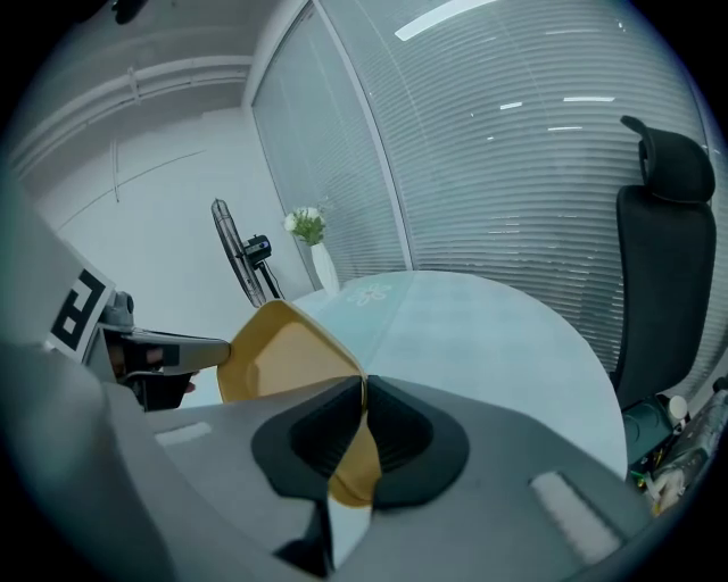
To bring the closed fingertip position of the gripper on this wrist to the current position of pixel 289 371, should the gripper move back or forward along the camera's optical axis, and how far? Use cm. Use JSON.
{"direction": "forward", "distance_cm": 5.2}

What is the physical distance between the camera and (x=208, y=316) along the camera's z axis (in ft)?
3.961

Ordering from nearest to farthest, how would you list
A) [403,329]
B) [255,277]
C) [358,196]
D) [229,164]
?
[403,329] < [358,196] < [255,277] < [229,164]

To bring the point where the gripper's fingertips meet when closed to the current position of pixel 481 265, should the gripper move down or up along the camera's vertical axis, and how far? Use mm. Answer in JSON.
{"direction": "up", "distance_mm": 141}

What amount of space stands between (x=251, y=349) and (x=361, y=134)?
0.835 m

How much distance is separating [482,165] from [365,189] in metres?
0.484

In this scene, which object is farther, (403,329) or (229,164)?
(229,164)

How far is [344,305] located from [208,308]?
1.435 meters

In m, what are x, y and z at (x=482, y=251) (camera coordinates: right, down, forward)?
(0.404, -0.132, 0.511)

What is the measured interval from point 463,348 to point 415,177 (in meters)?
0.579

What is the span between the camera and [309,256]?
1.441 metres

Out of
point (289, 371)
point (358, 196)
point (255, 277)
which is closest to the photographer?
point (289, 371)

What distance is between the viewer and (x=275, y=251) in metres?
1.416

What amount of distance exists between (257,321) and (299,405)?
137mm

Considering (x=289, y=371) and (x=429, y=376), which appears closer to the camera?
(x=289, y=371)

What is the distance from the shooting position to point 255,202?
1.255 m

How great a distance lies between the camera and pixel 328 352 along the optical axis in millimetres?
157

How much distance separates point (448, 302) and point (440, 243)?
288 mm

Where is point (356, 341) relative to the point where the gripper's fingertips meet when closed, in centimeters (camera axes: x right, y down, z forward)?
(-1.1, 6.7, 28.7)

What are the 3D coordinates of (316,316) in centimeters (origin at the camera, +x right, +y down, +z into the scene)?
(-15.9, 8.8, 56.6)

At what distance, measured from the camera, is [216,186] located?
42.15 inches

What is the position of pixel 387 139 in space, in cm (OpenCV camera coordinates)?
(8.8, -57.5, 52.7)

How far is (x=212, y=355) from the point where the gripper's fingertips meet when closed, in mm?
163

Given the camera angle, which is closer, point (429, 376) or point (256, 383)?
point (256, 383)

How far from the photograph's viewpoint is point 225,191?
3.666 feet

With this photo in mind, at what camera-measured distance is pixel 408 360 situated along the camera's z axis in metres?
0.299

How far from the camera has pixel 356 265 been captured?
102.8 centimetres
